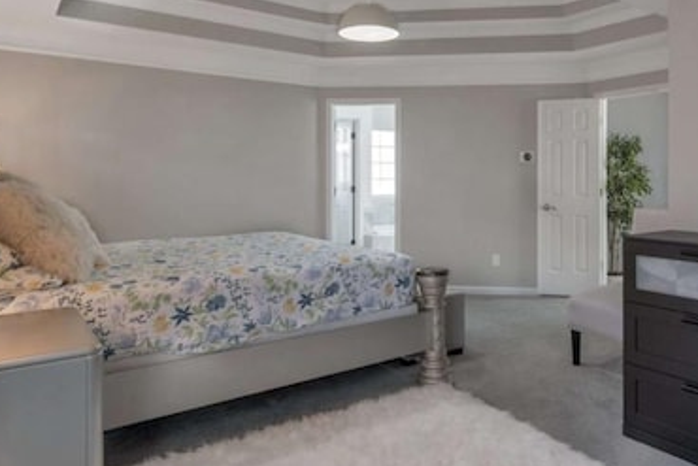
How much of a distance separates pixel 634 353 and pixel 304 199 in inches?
146

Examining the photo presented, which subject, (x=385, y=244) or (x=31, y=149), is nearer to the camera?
(x=31, y=149)

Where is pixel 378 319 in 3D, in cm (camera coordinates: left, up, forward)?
(-19, -50, 331)

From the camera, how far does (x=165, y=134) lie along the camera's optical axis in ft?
16.3

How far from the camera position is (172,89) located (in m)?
4.98

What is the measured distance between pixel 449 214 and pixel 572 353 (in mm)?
2335

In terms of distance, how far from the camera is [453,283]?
5.65 metres

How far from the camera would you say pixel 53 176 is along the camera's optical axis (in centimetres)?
460

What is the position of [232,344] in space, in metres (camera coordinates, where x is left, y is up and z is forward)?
(0.55, -0.54, 2.93)

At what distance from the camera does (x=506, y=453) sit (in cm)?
242

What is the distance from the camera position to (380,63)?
5.49 m

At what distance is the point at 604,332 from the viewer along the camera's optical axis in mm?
3135

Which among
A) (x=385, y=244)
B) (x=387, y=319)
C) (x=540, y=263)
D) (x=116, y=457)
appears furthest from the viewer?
(x=385, y=244)

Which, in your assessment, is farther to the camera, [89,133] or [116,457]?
[89,133]

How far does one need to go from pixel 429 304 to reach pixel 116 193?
2.87 m

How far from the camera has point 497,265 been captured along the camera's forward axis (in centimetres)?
552

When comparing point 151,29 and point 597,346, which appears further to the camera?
point 151,29

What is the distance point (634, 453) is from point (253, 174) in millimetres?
3985

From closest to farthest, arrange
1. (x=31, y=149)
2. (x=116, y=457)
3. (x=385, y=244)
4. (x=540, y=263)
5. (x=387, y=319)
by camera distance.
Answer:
1. (x=116, y=457)
2. (x=387, y=319)
3. (x=31, y=149)
4. (x=540, y=263)
5. (x=385, y=244)

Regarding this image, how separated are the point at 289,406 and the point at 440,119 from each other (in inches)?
134

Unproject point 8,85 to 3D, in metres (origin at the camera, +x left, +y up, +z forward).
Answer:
(2.50, 1.12, 4.46)

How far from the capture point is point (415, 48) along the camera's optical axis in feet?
17.5

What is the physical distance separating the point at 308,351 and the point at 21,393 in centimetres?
153
